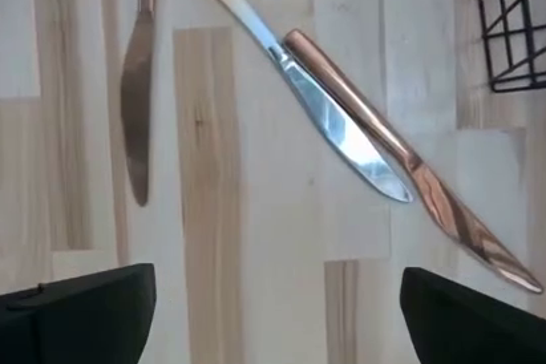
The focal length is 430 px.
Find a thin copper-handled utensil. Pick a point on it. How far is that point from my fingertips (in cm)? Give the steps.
Where the fingertips would meet: at (282, 285), depth ≈ 10.9 cm
Thin copper-handled utensil: at (456, 219), depth ≈ 27.6 cm
Forward = object depth - fingertip depth = 27.6 - 10.9 = 16.7 cm
Right of the fingertips ≈ 12.8 cm
Down from the fingertips ≈ -1.3 cm
Straight-line distance = √(forward² + right² + down²) = √(16.7² + 12.8² + (-1.3)²) = 21.1 cm
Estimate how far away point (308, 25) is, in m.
0.270
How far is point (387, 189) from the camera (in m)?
0.276
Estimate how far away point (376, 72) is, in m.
0.271
